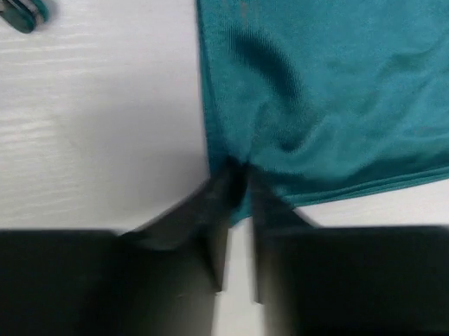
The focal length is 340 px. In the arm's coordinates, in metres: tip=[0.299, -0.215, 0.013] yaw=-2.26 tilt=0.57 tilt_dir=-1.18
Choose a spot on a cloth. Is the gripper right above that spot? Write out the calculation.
Cloth: pixel (363, 44)
Going straight down, the gripper lands at: (237, 169)
Gap right in the image ≈ 0.058 m
Gap up in the image ≈ 0.051 m
Image right, in the arm's axes = (cos(yaw), sin(yaw)) = (cos(-2.26), sin(-2.26)) = (-0.636, -0.772)
Image up, in the arm's axes = (-sin(yaw), cos(yaw)) = (0.772, -0.636)
Move = gap right × image right + gap up × image up = 0.058 × (-0.636, -0.772) + 0.051 × (0.772, -0.636) = (0.002, -0.077) m
Target = tip + move = (0.299, -0.215) + (0.002, -0.077) = (0.301, -0.292) m
Length of the move = √(0.002² + (-0.077)²) = 0.077 m
Lined up (within 0.02 m)? 0.077 ≥ 0.02, so no
